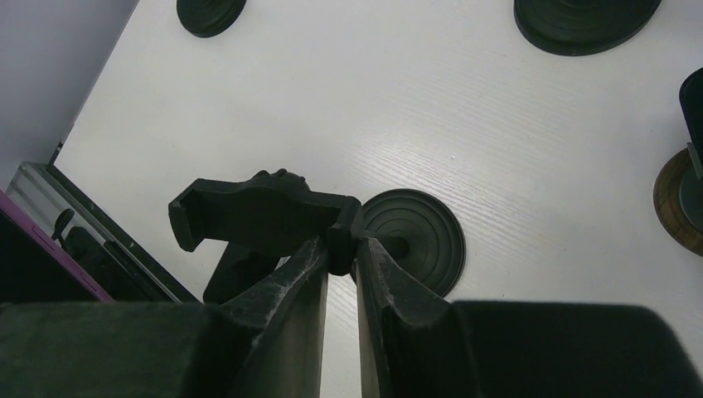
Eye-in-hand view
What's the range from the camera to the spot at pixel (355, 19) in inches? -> 15.7 inches
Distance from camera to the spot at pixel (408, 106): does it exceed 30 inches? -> no
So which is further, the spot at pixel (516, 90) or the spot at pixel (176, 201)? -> the spot at pixel (516, 90)
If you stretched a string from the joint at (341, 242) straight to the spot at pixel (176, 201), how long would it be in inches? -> 2.7 inches
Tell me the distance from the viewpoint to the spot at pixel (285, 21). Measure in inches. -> 17.2 inches
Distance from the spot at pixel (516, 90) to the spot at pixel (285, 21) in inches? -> 11.1 inches
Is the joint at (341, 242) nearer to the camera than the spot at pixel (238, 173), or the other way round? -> the joint at (341, 242)
